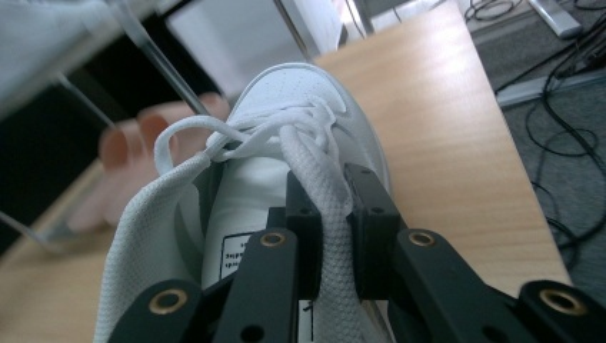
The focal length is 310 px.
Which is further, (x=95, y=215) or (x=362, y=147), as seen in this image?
(x=95, y=215)

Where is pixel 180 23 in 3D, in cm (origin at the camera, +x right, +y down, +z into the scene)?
(-69.0, -83.8, 175.8)

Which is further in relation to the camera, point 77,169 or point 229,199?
point 77,169

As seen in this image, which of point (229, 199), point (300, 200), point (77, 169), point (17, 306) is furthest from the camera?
point (77, 169)

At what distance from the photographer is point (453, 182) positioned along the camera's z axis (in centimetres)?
21.1

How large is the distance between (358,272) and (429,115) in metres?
0.227

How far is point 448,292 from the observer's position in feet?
0.182

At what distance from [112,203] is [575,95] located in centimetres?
126.9

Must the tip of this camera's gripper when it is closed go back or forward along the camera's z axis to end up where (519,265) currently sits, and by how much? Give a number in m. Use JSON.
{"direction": "forward", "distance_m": 0.046}

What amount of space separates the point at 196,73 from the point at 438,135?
187.1 centimetres

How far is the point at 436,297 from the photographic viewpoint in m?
0.054

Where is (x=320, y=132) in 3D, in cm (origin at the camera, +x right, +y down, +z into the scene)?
(0.8, -1.7, 13.7)

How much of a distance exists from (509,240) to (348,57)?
1.109 feet

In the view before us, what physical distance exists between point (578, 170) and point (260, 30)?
151.5 cm

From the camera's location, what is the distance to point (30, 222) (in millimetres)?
1129

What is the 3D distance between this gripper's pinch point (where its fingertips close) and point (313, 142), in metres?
0.022

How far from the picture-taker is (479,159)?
0.701ft

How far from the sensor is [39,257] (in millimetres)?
483

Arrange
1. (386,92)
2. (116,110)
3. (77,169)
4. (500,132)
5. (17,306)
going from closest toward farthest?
(500,132) → (386,92) → (17,306) → (77,169) → (116,110)

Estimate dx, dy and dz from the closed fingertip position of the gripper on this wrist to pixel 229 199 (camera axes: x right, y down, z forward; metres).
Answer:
(-0.044, 0.007, 0.039)

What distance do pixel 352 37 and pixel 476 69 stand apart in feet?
6.938

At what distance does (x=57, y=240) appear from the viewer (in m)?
0.495

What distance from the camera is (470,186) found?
203 mm

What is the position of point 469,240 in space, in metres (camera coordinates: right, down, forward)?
(0.097, 0.041, 0.179)

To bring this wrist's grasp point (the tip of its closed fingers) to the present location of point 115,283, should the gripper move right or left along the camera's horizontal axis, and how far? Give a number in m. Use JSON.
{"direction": "left", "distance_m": 0.060}

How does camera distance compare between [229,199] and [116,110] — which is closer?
[229,199]

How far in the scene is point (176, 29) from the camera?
1.789 m
